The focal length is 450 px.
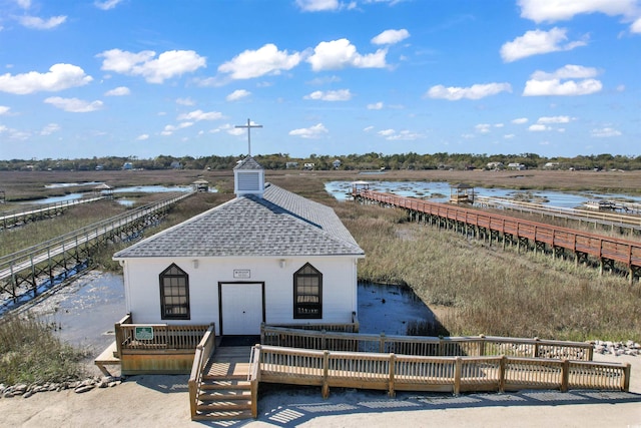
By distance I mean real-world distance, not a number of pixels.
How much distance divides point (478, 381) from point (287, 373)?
475 centimetres

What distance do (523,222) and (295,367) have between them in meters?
25.1

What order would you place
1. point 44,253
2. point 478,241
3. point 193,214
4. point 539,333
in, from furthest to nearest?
point 193,214, point 478,241, point 44,253, point 539,333

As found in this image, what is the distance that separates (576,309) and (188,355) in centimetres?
1456

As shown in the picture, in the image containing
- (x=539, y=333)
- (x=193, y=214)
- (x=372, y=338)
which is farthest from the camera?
(x=193, y=214)

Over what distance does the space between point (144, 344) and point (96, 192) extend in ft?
217

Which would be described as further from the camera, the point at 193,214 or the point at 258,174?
the point at 193,214

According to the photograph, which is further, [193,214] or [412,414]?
[193,214]

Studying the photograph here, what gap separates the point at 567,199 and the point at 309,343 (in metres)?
65.7

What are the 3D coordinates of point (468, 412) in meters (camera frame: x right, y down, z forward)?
(3.41, 4.57, 10.44)

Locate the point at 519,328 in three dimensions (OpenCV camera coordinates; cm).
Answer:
(699, 401, 1591)

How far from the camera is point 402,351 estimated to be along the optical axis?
12875 millimetres

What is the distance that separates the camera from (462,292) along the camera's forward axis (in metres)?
20.8

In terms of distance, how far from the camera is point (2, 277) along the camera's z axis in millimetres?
21094

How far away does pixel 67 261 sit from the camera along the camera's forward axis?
28297mm

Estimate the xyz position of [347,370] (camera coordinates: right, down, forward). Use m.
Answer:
(0.67, 3.97, 11.49)

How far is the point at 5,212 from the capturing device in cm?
4453

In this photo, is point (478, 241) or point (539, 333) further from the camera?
point (478, 241)

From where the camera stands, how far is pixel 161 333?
12656 mm

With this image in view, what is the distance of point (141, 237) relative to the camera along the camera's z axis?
35.9 metres

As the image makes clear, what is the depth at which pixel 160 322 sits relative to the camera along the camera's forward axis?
1377 cm

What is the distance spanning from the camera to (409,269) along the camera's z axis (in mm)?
25219

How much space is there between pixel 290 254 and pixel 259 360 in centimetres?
339
